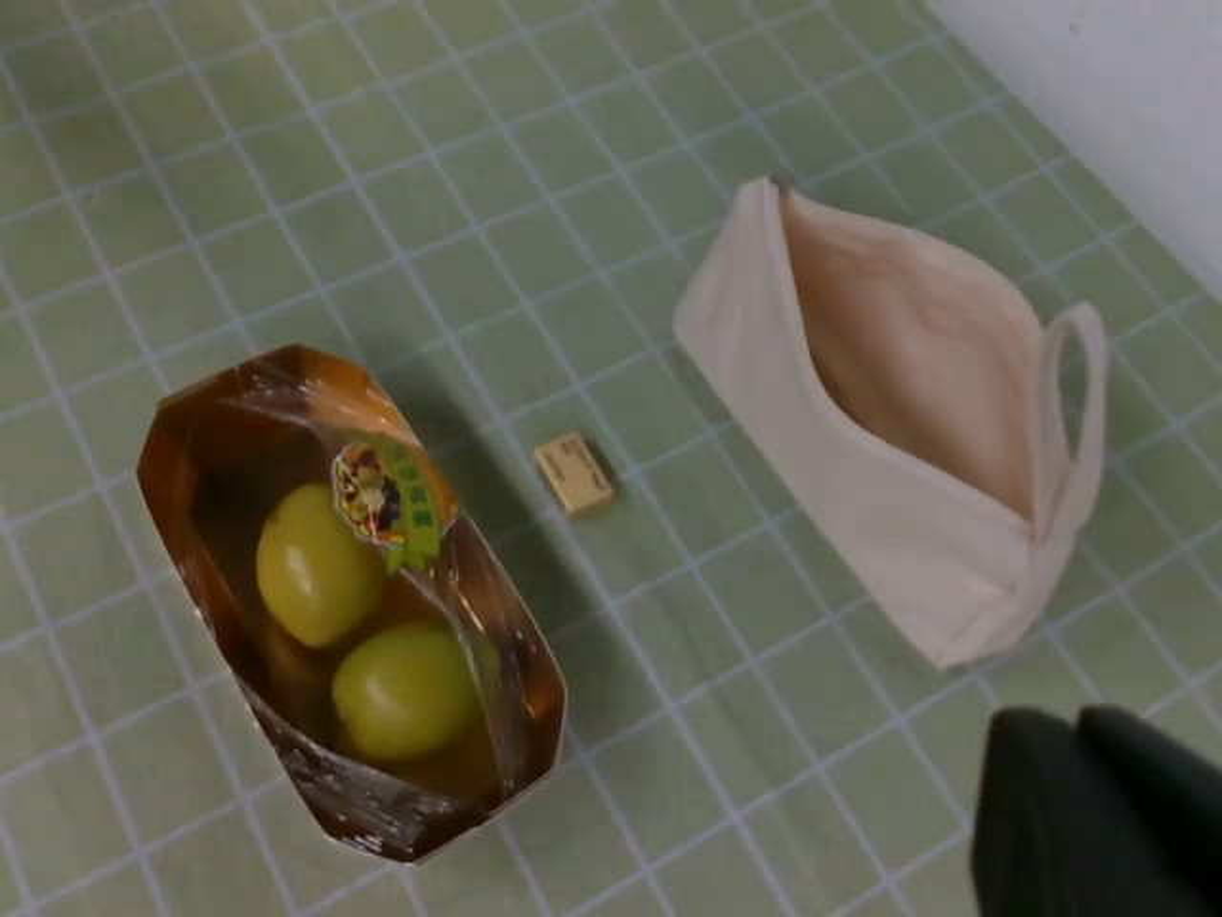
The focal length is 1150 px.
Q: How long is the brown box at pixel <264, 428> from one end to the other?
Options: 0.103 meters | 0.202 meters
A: 0.202 meters
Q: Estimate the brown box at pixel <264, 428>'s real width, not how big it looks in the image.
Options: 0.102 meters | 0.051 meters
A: 0.102 meters
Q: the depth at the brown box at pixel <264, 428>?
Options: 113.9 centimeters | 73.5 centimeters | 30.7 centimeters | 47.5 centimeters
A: 47.5 centimeters
